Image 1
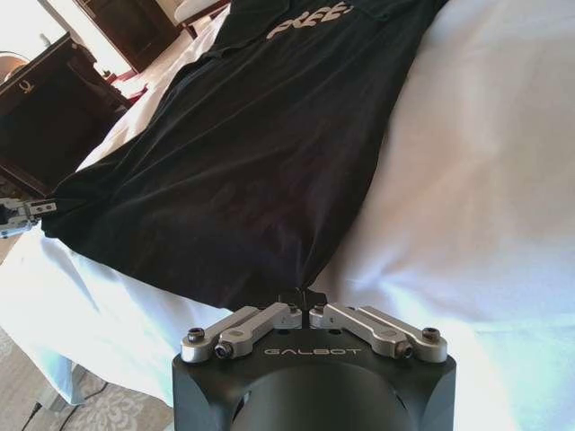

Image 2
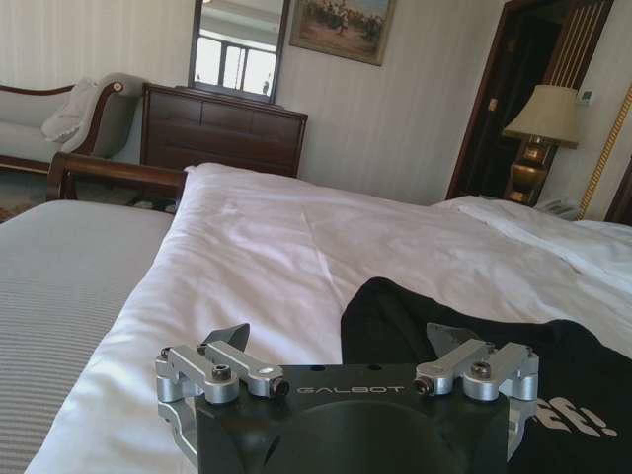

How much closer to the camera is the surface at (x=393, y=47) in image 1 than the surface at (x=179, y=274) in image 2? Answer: 25.1 cm
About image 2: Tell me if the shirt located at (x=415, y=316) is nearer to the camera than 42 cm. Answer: No
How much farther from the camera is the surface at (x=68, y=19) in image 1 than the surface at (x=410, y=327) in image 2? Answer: 377.7 cm
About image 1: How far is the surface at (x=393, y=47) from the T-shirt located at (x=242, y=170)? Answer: About 19.4 cm
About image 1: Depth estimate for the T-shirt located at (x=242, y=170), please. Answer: About 33.6 cm
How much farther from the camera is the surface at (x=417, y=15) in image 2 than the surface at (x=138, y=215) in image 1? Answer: 288.9 cm
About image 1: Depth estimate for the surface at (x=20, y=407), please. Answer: About 141.5 cm
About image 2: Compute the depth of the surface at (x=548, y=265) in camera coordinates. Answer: About 103.9 cm
